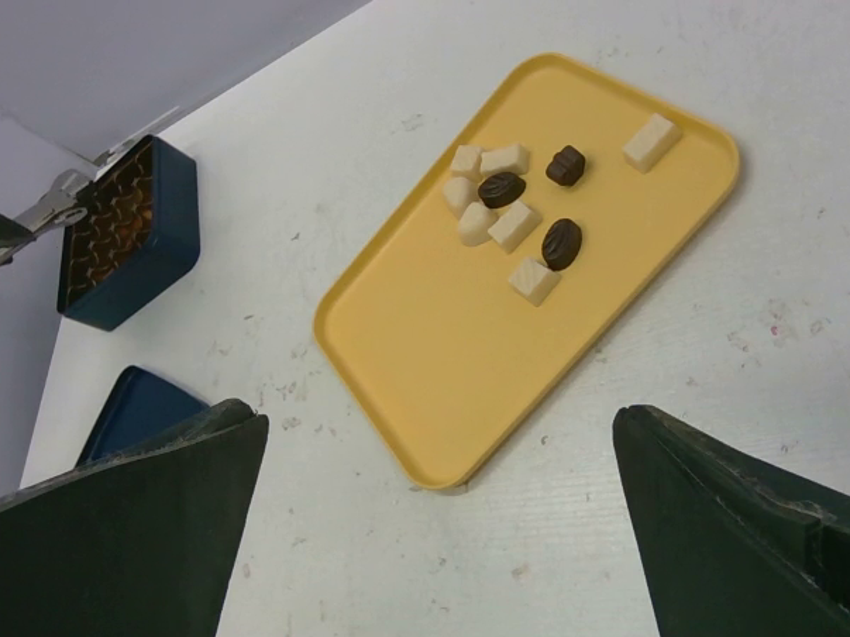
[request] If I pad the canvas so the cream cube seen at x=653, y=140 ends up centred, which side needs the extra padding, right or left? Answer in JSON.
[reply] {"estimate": "right"}
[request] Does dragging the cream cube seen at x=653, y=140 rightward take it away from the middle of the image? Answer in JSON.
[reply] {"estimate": "yes"}
